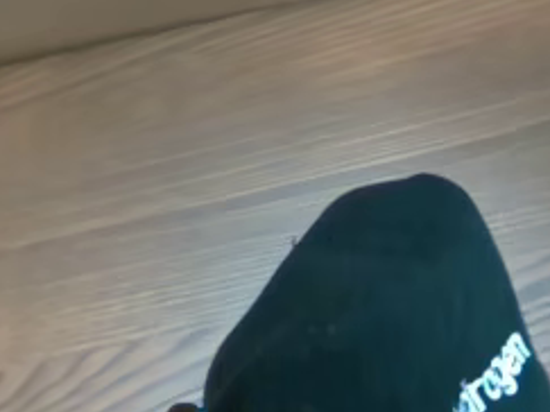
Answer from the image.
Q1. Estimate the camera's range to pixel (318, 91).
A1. Roughly 58.5 centimetres from the viewpoint.

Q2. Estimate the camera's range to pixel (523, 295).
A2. Roughly 51.6 centimetres from the viewpoint.

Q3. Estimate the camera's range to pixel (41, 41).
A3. Roughly 58.5 centimetres from the viewpoint.

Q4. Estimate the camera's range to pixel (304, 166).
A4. Roughly 56.0 centimetres from the viewpoint.

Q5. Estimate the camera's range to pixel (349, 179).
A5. Roughly 55.5 centimetres from the viewpoint.

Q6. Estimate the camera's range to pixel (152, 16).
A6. Roughly 58.7 centimetres from the viewpoint.

